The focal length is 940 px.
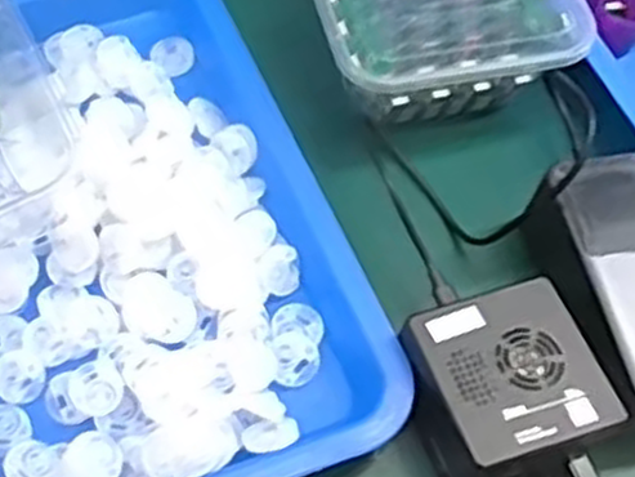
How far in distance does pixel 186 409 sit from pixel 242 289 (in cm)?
7.1

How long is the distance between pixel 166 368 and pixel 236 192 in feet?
0.35

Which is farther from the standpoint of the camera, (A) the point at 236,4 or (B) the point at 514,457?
(A) the point at 236,4

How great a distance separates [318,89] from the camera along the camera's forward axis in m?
0.57

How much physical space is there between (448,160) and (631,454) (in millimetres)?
184

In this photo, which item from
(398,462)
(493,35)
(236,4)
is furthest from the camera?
(236,4)

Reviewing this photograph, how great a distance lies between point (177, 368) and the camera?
17.74 inches

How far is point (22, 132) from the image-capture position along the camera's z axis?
1.634 ft

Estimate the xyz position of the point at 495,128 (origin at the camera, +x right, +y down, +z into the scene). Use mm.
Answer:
(101, -64, 572)

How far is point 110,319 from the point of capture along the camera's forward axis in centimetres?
46.4

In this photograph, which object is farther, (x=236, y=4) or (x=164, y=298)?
(x=236, y=4)

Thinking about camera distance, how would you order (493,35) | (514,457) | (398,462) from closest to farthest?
(514,457) → (398,462) → (493,35)

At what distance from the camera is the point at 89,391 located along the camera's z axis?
0.45 m

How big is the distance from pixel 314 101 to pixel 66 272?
19.0 centimetres

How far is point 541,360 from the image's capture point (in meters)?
0.44

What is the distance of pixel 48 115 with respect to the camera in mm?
511

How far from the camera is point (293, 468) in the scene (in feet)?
1.39

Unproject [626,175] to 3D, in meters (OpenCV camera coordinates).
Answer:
(0.150, -0.031, 0.495)

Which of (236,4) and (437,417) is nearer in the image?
(437,417)

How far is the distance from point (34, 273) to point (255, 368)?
126 millimetres

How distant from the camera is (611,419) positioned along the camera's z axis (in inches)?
17.01

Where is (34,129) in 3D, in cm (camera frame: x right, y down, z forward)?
(-15.7, -6.1, 50.2)

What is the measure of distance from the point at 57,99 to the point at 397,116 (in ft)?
0.64
